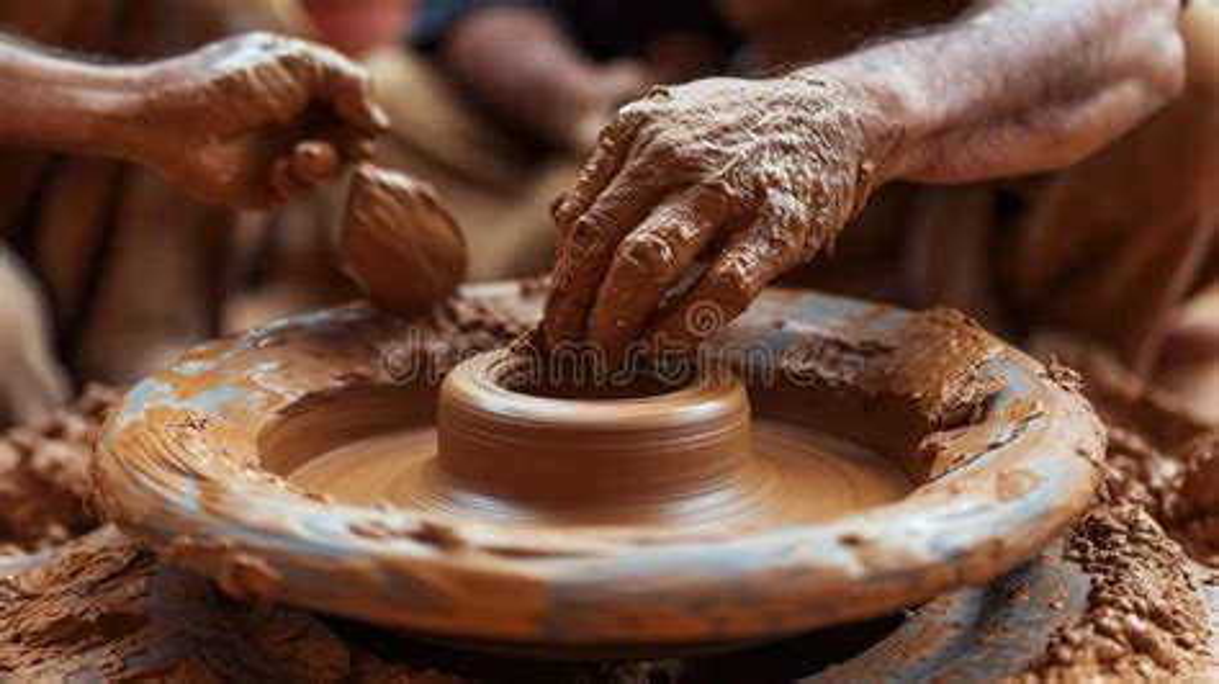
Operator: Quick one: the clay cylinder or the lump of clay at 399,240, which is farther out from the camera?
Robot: That's the lump of clay.
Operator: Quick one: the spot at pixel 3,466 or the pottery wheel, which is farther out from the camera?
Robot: That's the spot at pixel 3,466.
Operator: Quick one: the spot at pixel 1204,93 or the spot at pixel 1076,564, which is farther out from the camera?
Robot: That's the spot at pixel 1204,93.
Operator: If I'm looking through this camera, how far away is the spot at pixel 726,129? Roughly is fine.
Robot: Approximately 101 cm.
